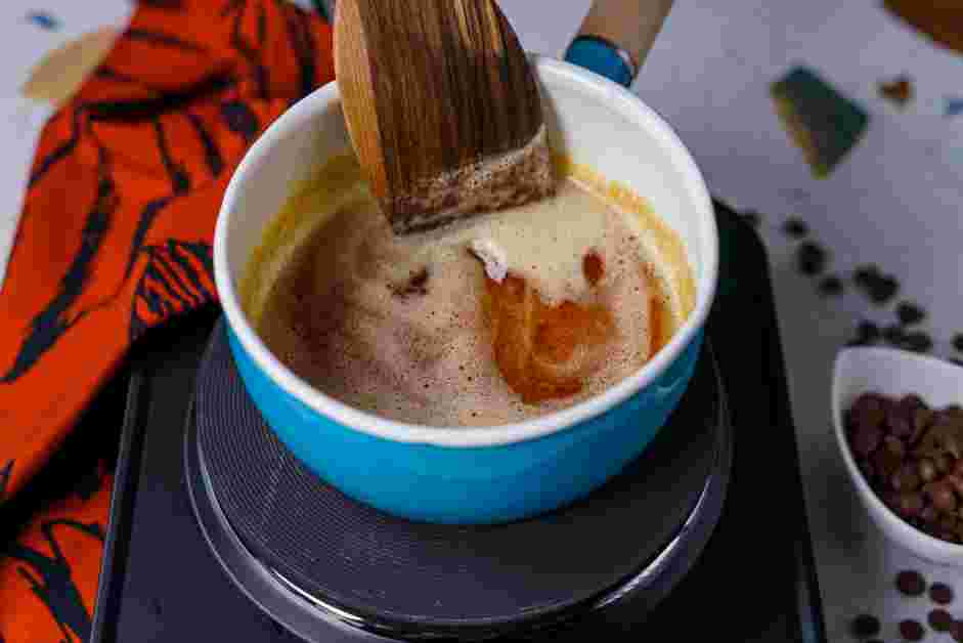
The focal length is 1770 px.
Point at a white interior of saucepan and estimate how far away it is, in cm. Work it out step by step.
Location: (574, 127)
Opposite edges: (214, 254), (709, 201)
Span in the image = √((709 - 214)² + (254 - 201)²) = 498 px
True span ≈ 14.7 cm
Distance from the camera = focal length · true span / span in the image = 1770 · 14.7 / 498 = 52.2 cm
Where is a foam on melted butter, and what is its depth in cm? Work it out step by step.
Location: (444, 313)
Opposite edges: (245, 307), (690, 280)
Span in the image = √((690 - 245)² + (307 - 280)²) = 446 px
True span ≈ 13.6 cm
Distance from the camera = focal length · true span / span in the image = 1770 · 13.6 / 446 = 54.0 cm
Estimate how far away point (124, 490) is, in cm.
54.8
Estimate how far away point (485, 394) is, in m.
0.52
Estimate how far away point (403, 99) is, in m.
0.51
